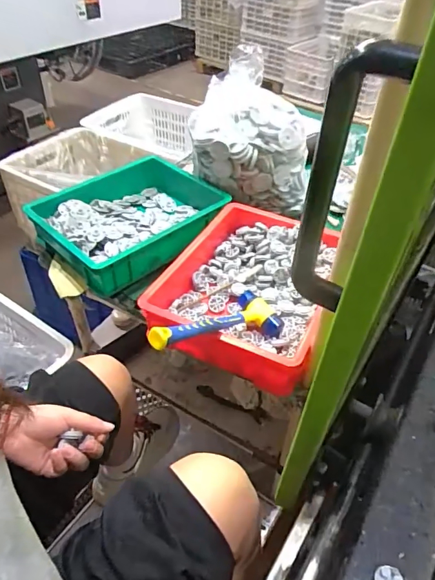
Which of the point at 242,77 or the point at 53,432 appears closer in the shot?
the point at 53,432

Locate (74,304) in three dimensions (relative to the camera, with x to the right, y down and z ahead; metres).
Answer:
(-0.318, 0.032, 0.966)

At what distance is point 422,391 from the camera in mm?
640

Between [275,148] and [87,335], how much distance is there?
23.06 inches

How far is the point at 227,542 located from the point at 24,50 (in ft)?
8.491

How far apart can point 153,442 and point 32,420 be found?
58.3 centimetres

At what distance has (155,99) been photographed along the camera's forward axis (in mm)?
1762

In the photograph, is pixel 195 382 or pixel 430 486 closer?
pixel 430 486

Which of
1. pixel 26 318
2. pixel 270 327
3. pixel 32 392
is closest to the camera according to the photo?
pixel 32 392

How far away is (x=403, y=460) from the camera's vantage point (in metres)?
0.556

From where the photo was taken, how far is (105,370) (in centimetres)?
65.1

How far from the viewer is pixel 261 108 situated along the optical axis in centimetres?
90.7

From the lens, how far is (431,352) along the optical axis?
0.705 meters

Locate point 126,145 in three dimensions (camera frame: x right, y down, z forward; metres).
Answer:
(-0.313, -0.500, 1.501)

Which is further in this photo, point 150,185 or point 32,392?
point 150,185

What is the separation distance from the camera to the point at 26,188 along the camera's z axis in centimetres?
132.2

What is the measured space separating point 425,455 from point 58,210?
79.7 centimetres

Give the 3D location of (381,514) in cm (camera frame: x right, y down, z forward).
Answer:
(19.1, 26.1, 50.6)

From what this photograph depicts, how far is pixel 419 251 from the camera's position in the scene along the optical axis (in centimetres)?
57.5

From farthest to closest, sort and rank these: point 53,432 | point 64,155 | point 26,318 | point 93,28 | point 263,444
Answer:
point 93,28 > point 64,155 > point 26,318 > point 263,444 > point 53,432

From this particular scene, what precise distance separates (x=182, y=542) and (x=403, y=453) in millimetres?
307

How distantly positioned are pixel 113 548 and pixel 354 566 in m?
0.255

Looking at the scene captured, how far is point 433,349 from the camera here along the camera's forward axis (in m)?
0.709
